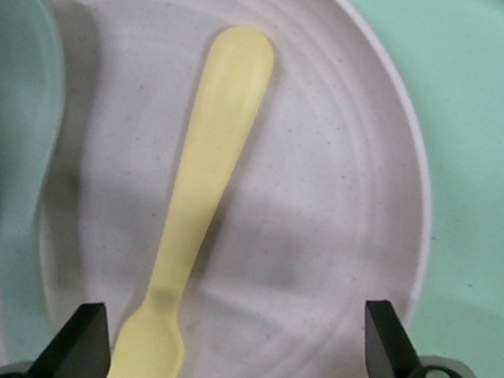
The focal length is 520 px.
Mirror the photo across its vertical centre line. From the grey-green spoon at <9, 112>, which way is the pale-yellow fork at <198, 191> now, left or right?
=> Left
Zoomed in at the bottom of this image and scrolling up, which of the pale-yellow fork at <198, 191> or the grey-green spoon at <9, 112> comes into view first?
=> The pale-yellow fork
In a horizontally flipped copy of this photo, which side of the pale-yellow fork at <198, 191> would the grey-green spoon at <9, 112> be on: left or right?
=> Right
